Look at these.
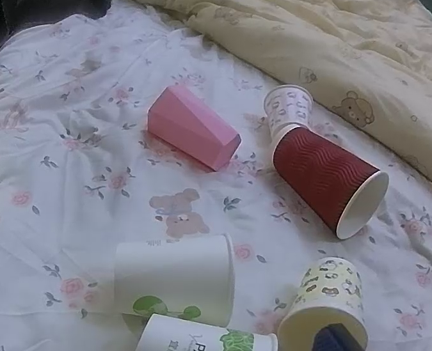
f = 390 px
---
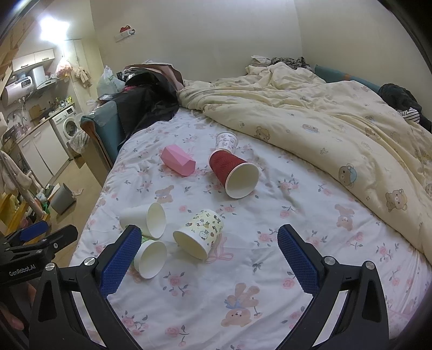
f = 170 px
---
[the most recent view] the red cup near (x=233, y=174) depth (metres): 0.34
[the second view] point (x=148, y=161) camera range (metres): 0.54
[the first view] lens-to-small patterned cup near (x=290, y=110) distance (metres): 0.50
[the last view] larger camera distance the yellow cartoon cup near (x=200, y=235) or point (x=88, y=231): point (x=88, y=231)
